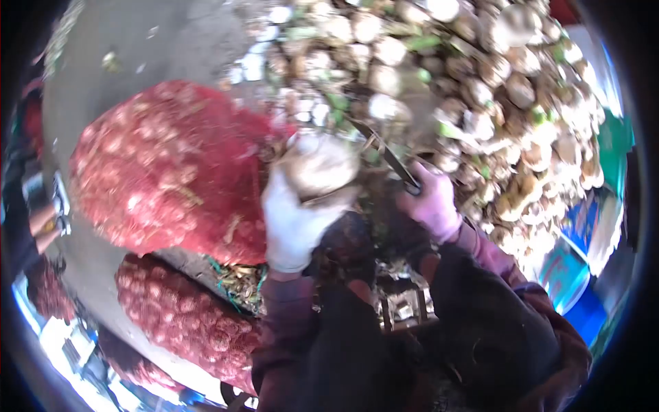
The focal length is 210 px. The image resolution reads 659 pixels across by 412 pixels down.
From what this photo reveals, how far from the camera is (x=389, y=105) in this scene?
11.19 inches

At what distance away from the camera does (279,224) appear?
0.659 ft

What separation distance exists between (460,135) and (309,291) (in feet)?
0.94

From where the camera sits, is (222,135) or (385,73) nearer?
(385,73)

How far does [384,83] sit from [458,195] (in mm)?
264

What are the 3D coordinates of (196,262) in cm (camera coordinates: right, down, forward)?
(-38.9, 19.4, 55.2)

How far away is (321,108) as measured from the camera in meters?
0.37

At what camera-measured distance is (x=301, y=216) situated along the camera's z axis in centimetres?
19.4

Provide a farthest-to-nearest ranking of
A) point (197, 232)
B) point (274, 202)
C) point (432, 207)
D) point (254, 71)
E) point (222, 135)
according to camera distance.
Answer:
point (197, 232), point (222, 135), point (254, 71), point (432, 207), point (274, 202)

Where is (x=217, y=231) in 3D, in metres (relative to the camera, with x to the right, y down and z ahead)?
(-0.248, 0.077, 0.459)

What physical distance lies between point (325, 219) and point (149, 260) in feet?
2.19

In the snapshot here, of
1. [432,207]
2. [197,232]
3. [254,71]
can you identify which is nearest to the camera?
[432,207]

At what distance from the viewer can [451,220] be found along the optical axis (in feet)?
0.83

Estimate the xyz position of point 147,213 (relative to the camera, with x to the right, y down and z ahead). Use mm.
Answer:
(-374, 30, 338)

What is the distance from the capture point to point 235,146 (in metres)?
0.40

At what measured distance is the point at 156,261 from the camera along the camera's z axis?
512 mm

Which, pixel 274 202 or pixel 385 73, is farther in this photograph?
pixel 385 73

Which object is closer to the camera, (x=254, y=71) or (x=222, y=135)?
(x=254, y=71)

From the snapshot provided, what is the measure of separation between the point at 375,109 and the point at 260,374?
0.43 meters

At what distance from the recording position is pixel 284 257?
20.6 cm

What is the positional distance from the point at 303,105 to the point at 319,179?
0.23 metres

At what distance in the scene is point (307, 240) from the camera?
20.0 cm

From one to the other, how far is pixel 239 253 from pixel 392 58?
51.5 centimetres
